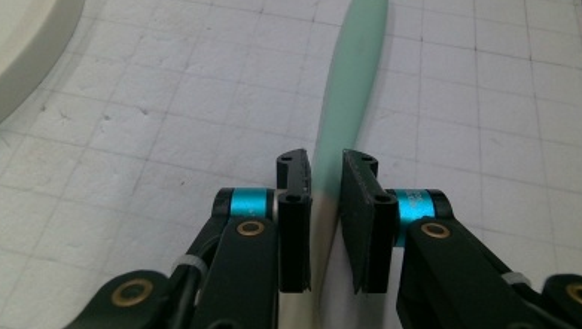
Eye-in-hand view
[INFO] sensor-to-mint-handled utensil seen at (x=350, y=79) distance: 13 cm
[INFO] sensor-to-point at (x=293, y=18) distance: 14 cm
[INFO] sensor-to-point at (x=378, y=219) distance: 7 cm
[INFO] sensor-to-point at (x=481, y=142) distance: 12 cm
